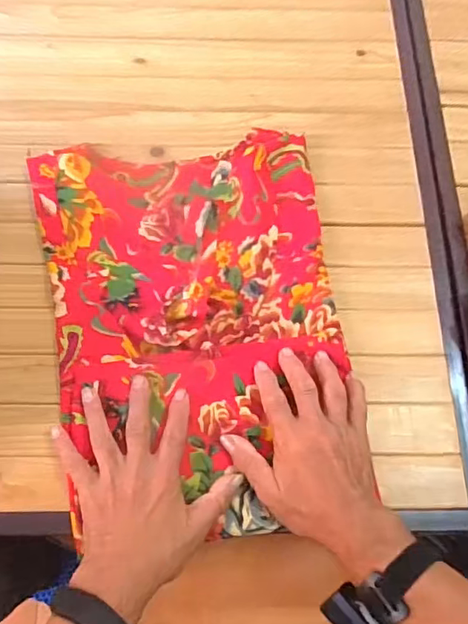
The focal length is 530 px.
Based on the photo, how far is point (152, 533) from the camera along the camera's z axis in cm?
40.5

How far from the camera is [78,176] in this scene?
0.56 m

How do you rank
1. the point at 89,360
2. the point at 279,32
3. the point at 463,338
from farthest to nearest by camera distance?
the point at 279,32 → the point at 463,338 → the point at 89,360

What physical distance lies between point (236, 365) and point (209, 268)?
0.10m

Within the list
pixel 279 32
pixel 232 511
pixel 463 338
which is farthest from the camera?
pixel 279 32

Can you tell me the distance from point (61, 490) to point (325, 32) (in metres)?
0.61

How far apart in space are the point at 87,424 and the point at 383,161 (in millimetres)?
437

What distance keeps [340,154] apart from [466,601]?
47.3 cm

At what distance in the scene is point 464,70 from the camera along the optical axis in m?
0.70

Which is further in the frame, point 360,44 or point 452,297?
point 360,44

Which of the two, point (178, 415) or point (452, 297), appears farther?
point (452, 297)

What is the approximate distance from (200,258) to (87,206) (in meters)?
0.13

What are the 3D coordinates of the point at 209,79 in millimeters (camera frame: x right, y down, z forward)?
(-31, -272, 668)

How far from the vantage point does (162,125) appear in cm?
64.0

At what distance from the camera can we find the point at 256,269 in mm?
549

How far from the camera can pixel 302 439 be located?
1.477ft

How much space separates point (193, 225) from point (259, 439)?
0.738ft

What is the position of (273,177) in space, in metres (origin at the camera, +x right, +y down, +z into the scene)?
(0.040, -0.141, 0.599)

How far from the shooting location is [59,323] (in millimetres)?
514

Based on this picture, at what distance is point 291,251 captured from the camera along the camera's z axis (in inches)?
22.32

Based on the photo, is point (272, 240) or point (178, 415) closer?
point (178, 415)

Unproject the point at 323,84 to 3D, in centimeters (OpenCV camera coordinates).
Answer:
(10.4, -26.5, 68.0)

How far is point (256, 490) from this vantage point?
1.501 feet
